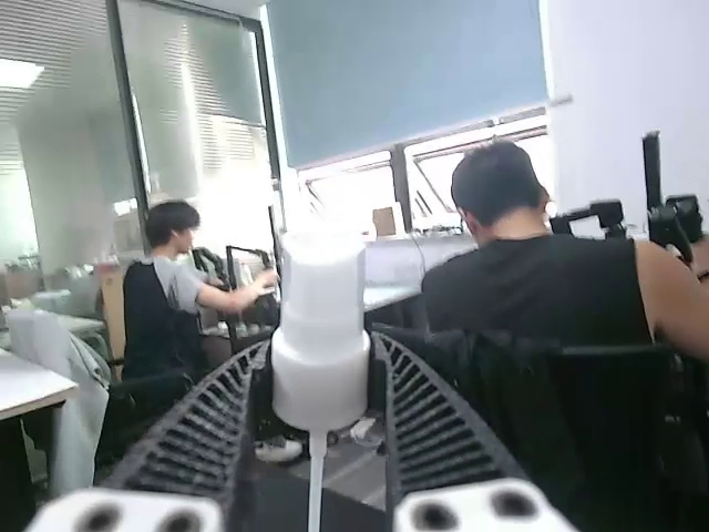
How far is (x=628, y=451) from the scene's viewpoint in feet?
2.341

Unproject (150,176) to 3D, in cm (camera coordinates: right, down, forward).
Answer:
(-118.0, -49.5, 300.4)

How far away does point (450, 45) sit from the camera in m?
2.523

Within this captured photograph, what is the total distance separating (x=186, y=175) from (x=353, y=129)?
1081 mm

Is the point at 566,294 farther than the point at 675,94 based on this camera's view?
No

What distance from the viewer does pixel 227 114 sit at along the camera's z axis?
10.856 feet

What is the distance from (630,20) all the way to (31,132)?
2.863m

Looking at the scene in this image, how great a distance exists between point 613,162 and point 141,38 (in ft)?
8.777

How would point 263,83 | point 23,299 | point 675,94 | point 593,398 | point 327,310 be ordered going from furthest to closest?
point 263,83 > point 23,299 > point 675,94 > point 593,398 > point 327,310

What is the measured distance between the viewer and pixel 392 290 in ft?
7.851

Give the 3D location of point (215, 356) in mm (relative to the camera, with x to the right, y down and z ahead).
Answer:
(-564, 412, 2143)

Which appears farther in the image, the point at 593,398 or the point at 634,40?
the point at 634,40

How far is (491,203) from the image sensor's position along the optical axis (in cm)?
87.5

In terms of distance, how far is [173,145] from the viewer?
309.8cm

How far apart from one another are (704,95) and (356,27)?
1.796 meters

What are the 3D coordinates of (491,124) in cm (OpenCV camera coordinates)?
(70.3, -66.1, 246.3)

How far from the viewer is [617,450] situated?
71.0 centimetres

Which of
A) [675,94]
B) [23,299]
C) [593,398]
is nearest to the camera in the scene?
[593,398]

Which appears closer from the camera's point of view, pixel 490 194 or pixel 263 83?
pixel 490 194

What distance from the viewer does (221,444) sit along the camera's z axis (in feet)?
0.296

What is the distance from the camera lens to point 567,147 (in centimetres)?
221.1

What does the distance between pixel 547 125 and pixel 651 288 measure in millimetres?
1700

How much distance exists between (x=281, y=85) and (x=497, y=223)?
110.26 inches
